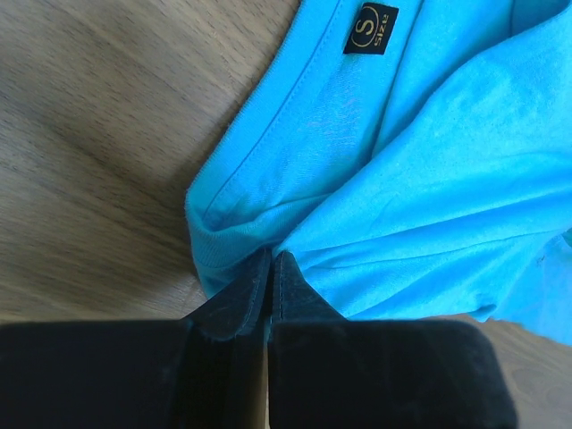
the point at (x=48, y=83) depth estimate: 9.4 centimeters.
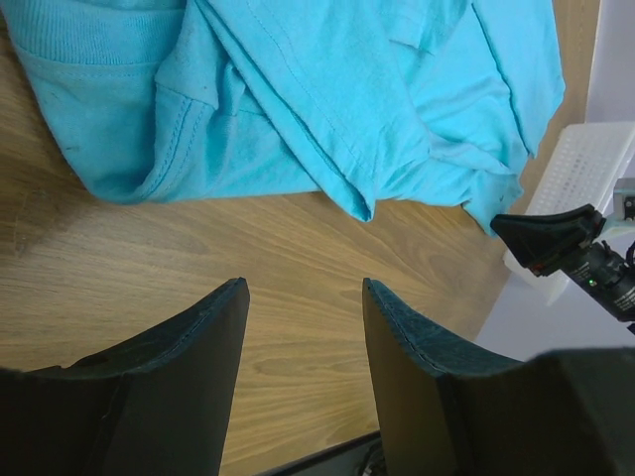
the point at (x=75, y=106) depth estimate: 12.4 centimeters.
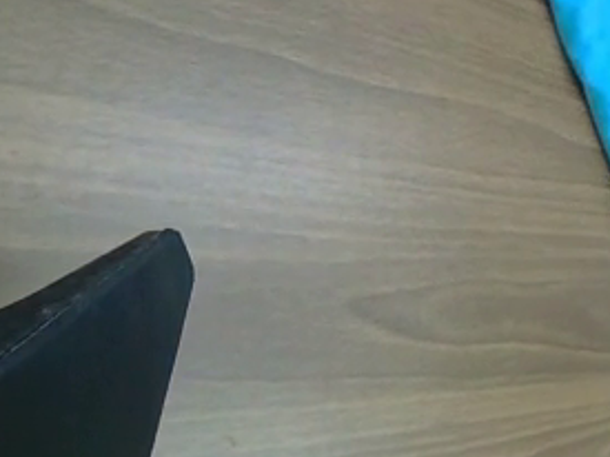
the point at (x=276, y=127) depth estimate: 28.4 centimeters.
